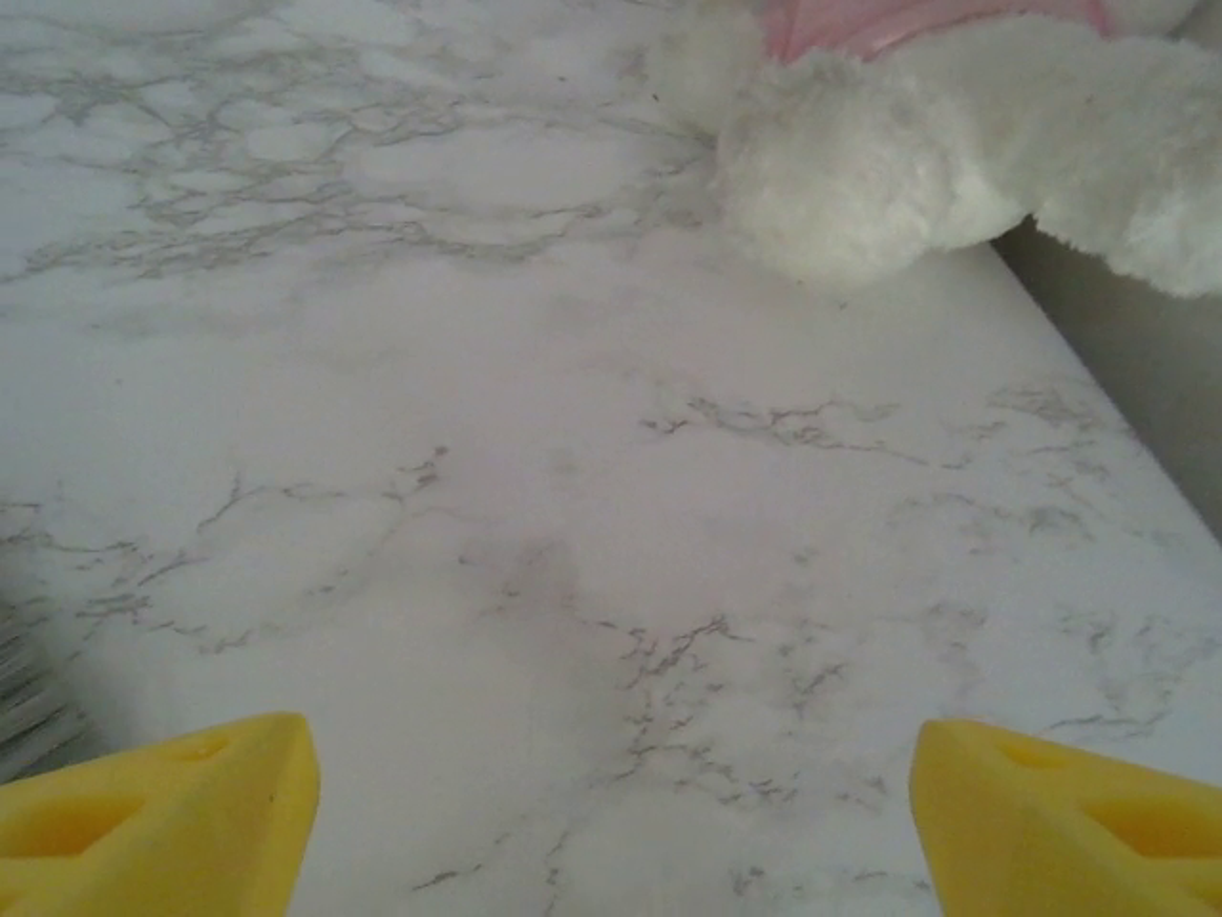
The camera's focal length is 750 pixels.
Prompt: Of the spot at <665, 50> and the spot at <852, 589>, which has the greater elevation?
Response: The spot at <665, 50>

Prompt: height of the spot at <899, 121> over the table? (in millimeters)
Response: 91 mm

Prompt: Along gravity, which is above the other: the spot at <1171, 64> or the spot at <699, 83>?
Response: The spot at <1171, 64>

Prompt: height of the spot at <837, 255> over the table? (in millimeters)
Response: 62 mm

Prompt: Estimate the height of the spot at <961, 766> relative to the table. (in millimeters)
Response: 106 mm

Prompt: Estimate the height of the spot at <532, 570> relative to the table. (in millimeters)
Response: 0 mm

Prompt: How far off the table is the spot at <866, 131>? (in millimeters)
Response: 90 mm

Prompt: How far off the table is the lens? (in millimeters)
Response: 183 mm

